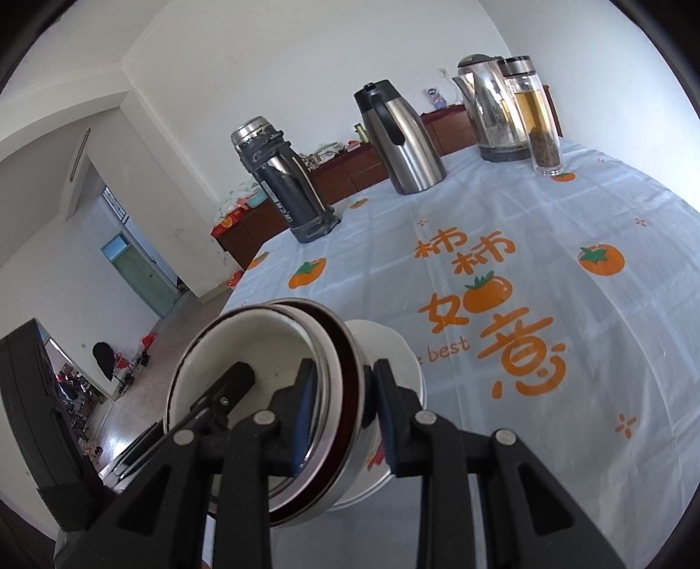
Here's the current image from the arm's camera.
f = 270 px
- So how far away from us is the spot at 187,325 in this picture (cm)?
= 362.3
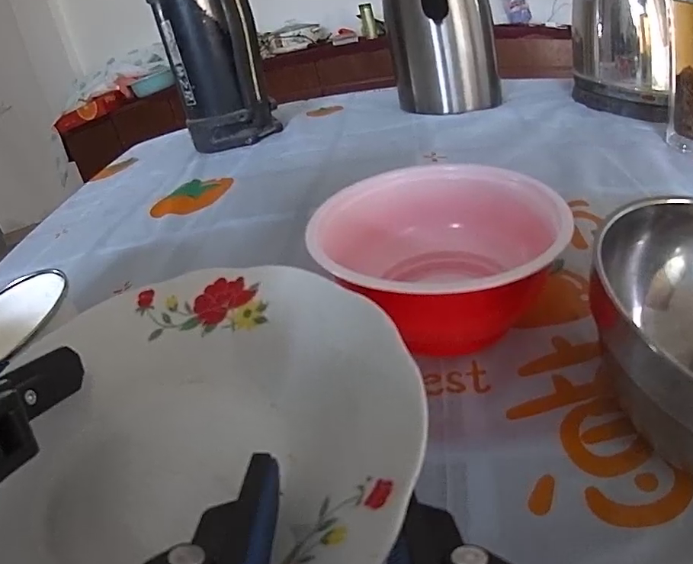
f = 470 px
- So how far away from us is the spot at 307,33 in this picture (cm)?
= 215.9
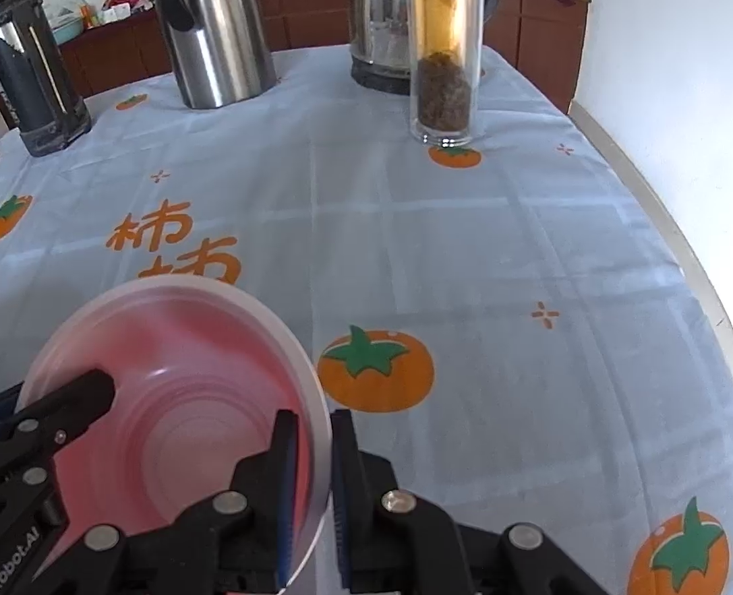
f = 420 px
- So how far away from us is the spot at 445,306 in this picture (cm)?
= 25.4
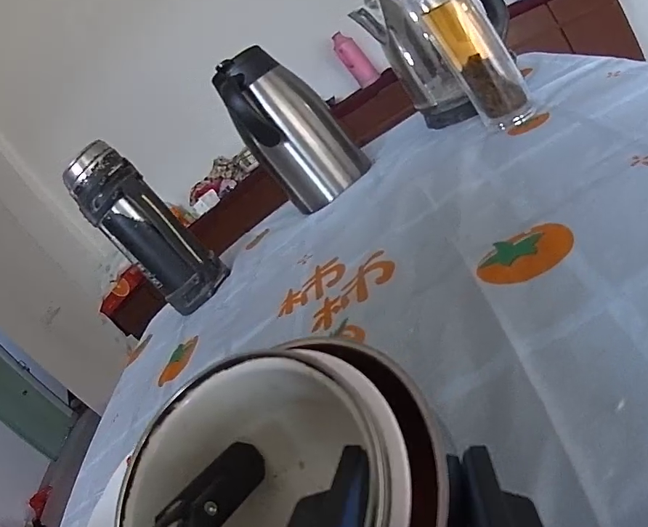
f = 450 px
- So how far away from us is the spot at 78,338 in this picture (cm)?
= 340.0
